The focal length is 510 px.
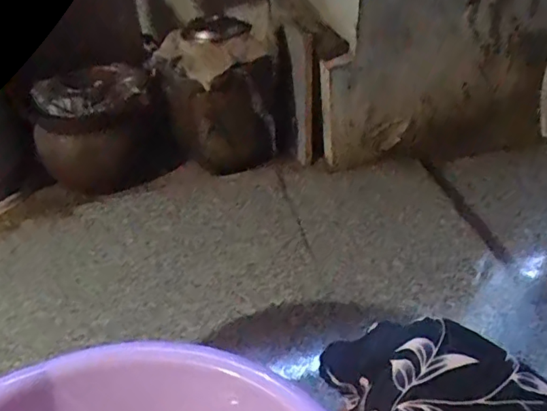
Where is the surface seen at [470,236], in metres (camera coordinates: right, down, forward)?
(0.398, 0.063, 1.029)

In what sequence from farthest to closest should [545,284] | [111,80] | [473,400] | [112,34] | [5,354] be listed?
[112,34] > [111,80] > [545,284] > [5,354] > [473,400]

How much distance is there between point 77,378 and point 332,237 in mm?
561

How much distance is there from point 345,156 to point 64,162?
646 mm

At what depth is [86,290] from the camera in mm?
984

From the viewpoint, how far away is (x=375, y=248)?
1014 mm

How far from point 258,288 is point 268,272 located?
64mm

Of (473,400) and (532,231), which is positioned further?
(532,231)

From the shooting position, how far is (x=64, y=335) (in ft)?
2.83

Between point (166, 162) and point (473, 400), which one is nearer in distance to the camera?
point (473, 400)

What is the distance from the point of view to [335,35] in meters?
1.08

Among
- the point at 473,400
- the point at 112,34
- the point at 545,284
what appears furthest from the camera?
the point at 112,34

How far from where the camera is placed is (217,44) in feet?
3.46

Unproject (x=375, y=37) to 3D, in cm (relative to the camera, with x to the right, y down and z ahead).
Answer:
(19.7, -32.7, 98.9)

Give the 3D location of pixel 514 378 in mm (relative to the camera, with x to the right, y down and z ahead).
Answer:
(156, 113, 331)

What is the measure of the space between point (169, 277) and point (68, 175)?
0.39 m

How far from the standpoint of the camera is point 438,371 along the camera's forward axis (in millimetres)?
343

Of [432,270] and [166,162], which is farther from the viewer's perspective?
[166,162]

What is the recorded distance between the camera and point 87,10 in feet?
3.97

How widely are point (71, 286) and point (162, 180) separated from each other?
0.32m

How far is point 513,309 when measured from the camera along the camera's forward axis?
874mm

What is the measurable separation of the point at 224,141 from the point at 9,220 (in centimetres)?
52.3

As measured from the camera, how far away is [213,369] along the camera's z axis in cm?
59.5
